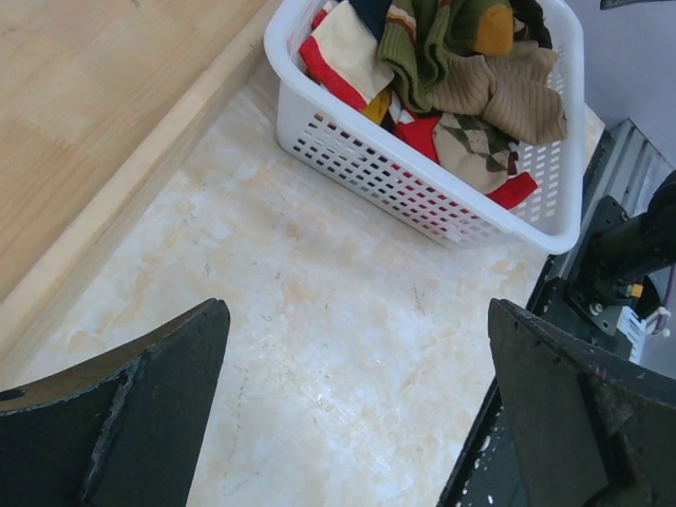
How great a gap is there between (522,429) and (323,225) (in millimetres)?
265

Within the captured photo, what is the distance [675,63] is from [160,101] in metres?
0.69

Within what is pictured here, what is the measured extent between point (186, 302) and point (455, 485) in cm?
23.3

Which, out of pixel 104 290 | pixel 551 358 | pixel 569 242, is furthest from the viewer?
pixel 569 242

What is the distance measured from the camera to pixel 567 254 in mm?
492

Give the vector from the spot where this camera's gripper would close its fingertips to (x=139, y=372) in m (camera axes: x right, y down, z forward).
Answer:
(-0.046, 0.005, -0.056)

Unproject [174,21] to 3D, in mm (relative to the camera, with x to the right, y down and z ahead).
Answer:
(-131, -187, 370)

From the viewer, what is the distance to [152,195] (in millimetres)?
299

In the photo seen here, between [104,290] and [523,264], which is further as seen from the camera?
[523,264]

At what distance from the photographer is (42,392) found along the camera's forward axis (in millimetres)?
79

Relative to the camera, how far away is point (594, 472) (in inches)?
3.14

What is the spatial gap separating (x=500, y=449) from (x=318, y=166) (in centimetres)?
26.7

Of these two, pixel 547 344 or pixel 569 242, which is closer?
pixel 547 344

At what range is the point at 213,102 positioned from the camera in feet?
1.03

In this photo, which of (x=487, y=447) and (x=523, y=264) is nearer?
(x=487, y=447)

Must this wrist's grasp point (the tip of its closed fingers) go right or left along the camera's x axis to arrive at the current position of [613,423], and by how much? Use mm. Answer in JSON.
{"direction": "right", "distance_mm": 40}

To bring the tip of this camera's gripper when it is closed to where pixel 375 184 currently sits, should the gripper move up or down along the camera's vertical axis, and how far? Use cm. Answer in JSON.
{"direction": "up", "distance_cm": 7.3}

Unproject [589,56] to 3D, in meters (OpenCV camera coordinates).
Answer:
(0.382, -0.299, 0.672)

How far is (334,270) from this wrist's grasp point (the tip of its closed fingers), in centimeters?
20.5

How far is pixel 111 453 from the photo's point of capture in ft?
0.27

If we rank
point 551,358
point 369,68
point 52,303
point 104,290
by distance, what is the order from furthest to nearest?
point 369,68 > point 104,290 > point 52,303 > point 551,358

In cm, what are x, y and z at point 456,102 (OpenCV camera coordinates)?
(10.3, -13.0, 39.1)

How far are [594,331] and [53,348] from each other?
464 mm

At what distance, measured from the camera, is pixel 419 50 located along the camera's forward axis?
37.8cm

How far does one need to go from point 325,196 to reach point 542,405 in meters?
0.29

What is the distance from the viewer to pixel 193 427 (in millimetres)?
121

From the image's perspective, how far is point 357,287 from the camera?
0.36m
